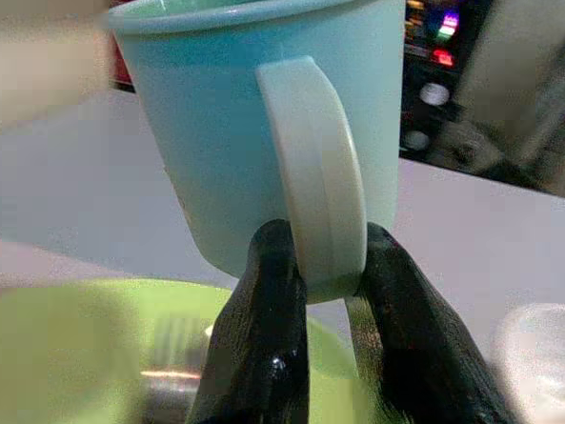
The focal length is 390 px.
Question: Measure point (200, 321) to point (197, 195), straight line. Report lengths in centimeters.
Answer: 13.0cm

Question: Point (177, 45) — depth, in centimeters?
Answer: 8.3cm

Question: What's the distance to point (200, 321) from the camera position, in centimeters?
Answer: 22.3cm

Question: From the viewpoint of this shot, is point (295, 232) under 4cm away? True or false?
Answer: false

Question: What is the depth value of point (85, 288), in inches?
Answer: 8.8in

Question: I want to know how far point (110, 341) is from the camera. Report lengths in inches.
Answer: 8.2in

